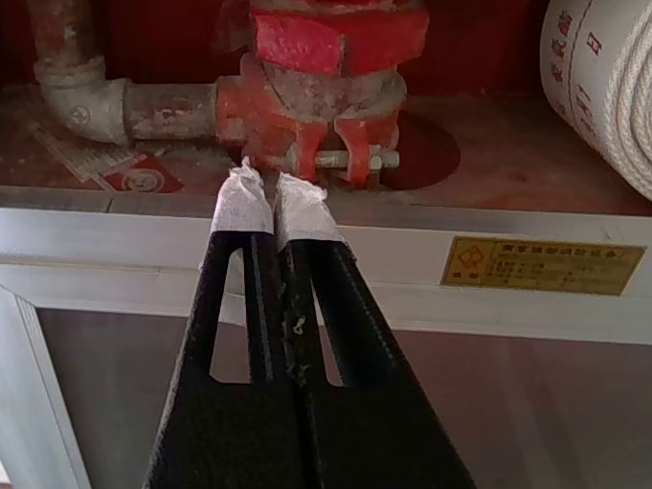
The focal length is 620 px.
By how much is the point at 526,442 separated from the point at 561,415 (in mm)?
36

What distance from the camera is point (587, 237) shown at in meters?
0.337

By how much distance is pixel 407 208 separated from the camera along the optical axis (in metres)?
0.338

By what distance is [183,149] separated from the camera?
1.255 feet

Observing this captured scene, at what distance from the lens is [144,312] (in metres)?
0.363

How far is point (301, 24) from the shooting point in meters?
0.304

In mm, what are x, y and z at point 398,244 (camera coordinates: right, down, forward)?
(36, 0, 333)

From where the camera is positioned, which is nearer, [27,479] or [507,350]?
[507,350]

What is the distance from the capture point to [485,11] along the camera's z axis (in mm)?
415

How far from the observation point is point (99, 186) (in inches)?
13.81

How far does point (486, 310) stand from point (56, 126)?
28.6 cm

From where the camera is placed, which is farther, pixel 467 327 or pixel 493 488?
pixel 493 488

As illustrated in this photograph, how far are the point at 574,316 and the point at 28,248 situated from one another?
0.304 m

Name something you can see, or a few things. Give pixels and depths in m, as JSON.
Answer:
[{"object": "yellow label", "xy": [541, 265], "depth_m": 0.345}]

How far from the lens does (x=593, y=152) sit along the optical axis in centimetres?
39.6

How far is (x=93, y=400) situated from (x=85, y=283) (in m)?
0.126

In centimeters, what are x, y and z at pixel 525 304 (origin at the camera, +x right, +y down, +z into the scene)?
(10.6, 3.2, 36.3)
